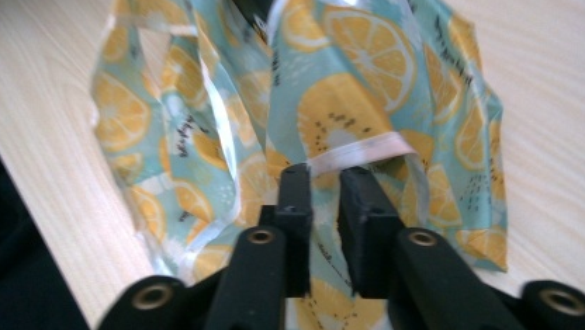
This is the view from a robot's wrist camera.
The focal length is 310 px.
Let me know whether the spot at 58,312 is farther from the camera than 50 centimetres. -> nope
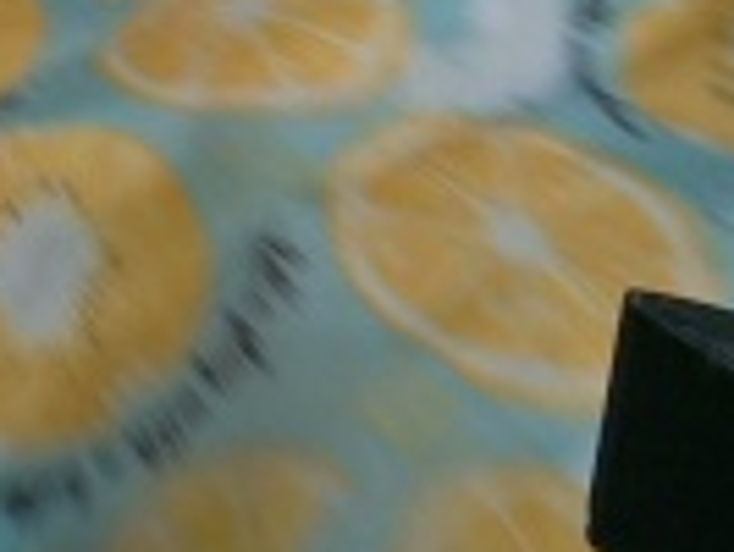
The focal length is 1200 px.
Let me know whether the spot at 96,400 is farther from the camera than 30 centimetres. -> nope
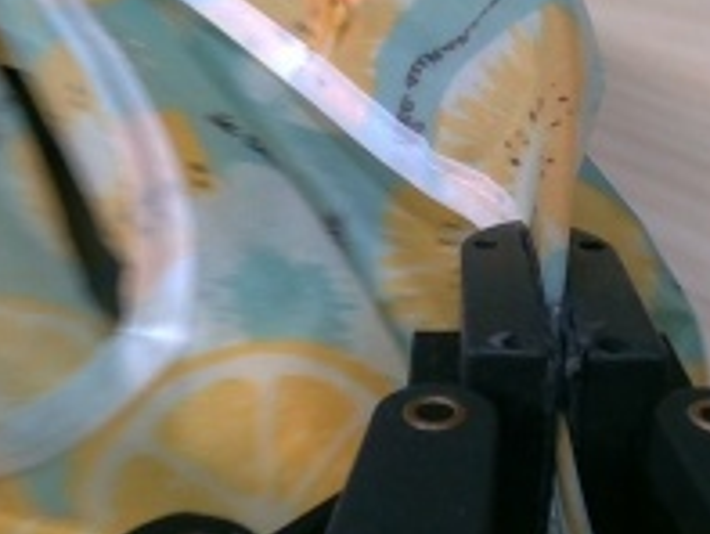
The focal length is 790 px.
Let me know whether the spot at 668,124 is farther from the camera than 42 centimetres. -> nope
